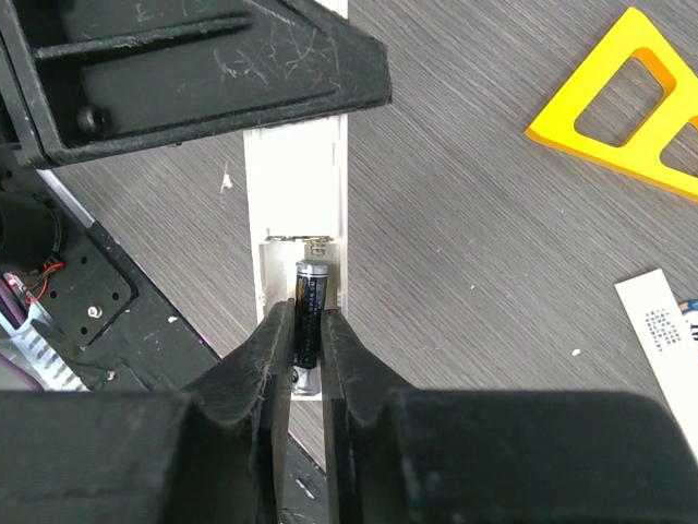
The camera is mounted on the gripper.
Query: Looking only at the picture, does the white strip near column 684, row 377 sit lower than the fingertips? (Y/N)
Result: Y
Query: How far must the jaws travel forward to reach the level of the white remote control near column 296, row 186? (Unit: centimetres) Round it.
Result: 2
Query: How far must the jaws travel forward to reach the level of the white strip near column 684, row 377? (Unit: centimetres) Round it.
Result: 5
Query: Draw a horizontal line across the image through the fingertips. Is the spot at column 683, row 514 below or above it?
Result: below
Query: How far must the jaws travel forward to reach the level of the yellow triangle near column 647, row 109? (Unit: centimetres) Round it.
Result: 19
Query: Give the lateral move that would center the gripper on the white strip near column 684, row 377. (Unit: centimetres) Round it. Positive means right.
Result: 24
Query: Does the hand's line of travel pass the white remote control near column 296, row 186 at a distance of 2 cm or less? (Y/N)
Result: N
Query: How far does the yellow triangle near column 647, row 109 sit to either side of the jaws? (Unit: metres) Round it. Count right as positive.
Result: 0.22
